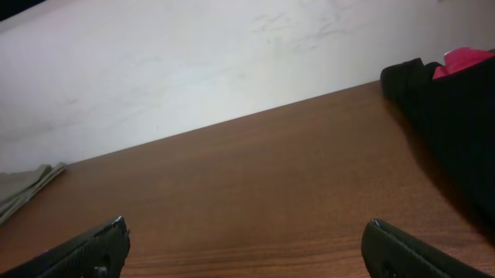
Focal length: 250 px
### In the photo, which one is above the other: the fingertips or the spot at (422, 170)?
the spot at (422, 170)

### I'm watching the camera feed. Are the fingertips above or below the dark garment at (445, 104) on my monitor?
below

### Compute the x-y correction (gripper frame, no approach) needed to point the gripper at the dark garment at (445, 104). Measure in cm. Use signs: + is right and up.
(29.3, -3.6)

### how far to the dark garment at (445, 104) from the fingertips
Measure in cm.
40.9

